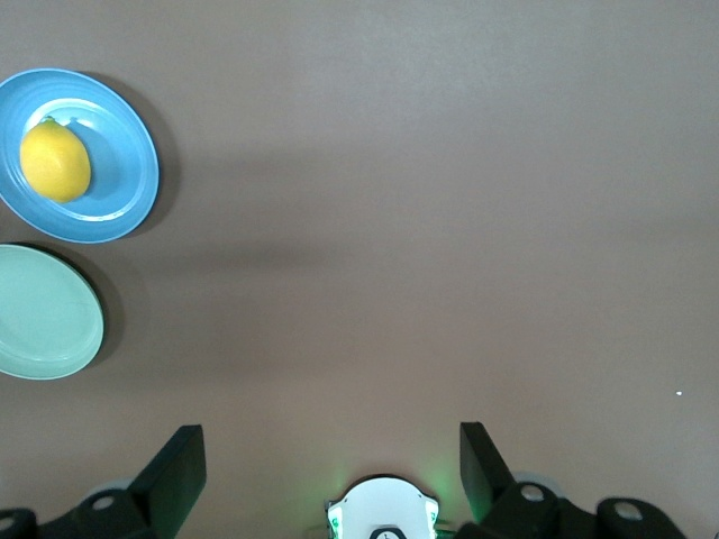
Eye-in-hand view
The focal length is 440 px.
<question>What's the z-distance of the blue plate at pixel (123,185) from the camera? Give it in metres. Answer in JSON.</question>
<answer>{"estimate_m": 0.524}</answer>
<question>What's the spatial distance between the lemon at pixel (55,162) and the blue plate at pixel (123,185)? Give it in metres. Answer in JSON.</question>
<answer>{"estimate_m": 0.075}</answer>
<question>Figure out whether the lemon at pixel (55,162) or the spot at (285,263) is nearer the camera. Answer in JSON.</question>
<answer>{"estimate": "lemon at pixel (55,162)"}</answer>
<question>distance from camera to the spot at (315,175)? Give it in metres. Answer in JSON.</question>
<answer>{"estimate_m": 0.540}</answer>
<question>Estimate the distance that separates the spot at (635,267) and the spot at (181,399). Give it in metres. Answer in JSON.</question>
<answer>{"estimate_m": 0.681}</answer>
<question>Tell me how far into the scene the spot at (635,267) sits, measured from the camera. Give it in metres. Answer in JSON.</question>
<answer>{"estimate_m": 0.597}</answer>
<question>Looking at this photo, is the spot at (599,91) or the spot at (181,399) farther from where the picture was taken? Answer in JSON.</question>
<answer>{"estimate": "spot at (181,399)"}</answer>
